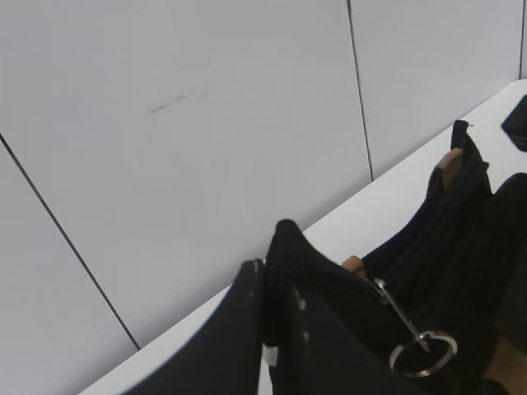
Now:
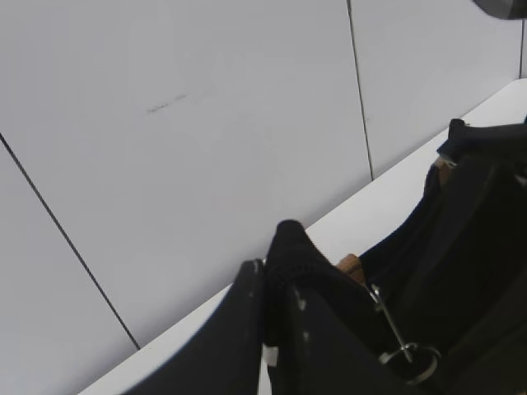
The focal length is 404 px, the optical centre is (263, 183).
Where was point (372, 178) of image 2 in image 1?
[372, 179]
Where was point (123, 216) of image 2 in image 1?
[122, 216]
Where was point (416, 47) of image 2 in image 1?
[416, 47]
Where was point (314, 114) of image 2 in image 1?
[314, 115]
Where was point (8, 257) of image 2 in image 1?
[8, 257]
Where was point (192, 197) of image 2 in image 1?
[192, 198]
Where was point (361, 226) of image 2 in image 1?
[361, 227]
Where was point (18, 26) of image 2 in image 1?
[18, 26]
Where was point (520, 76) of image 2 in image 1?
[519, 77]
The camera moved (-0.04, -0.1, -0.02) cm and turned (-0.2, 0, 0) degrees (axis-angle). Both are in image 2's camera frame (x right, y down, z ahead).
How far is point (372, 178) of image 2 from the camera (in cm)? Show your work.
In image 1: (372, 179)
Lens distortion: small
Without the rotation = (372, 179) rotated by (0.2, 0, 0) degrees = (372, 178)
Disparity in x = 372 - 372 = 0 px, too small to triangulate
Depth by eye ≈ 67.2 cm
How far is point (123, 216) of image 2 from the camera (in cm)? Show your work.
In image 1: (122, 216)
Lens distortion: small
Without the rotation = (122, 216) rotated by (0.2, 0, 0) degrees = (122, 215)
Disparity in x = 122 - 123 = -1 px, too small to triangulate
Depth by eye ≈ 44.2 cm
